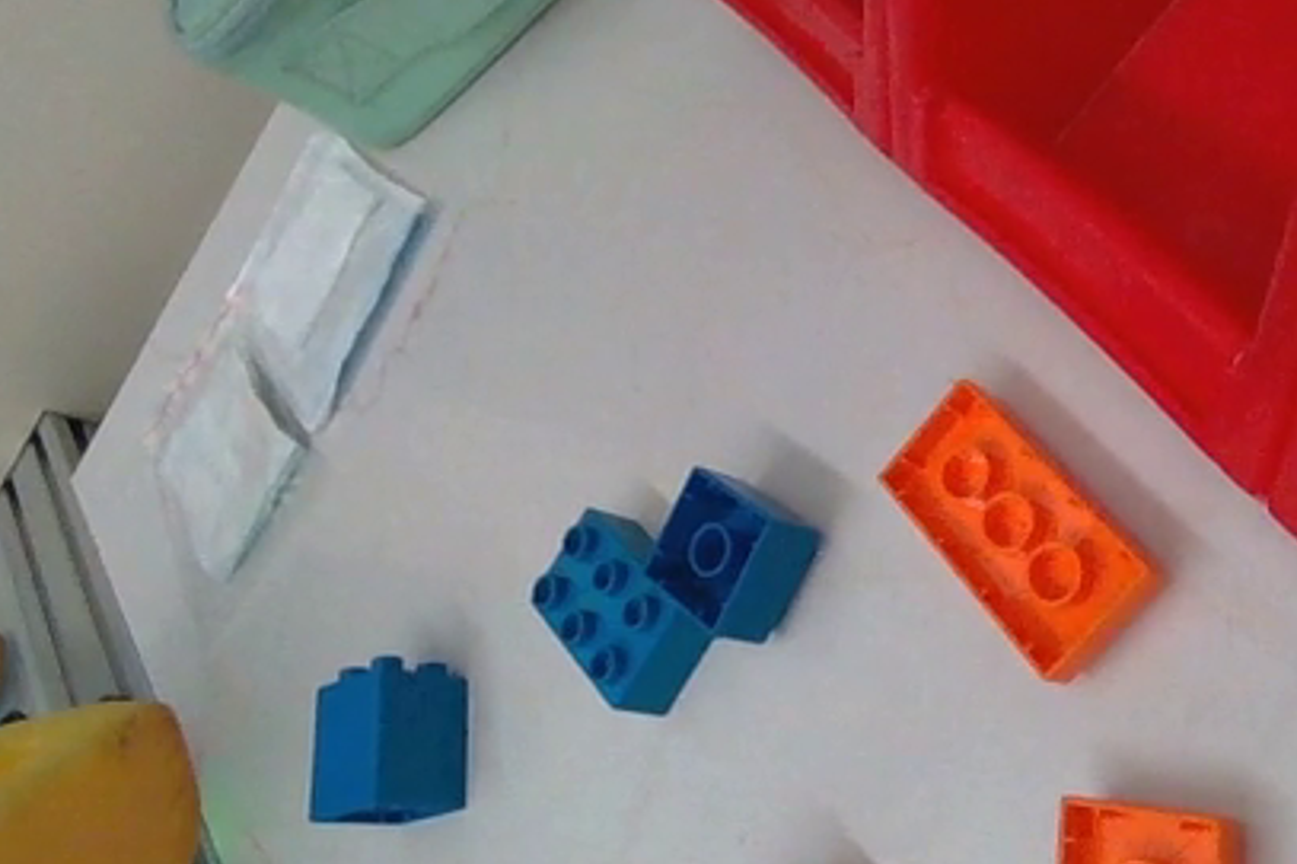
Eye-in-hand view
Query: Tell me the width of the block at 1024,537 in the real world.
Result: approximately 31 millimetres
Query: What's the distance to the block at 1024,537 from the camera position?
Result: approximately 266 millimetres
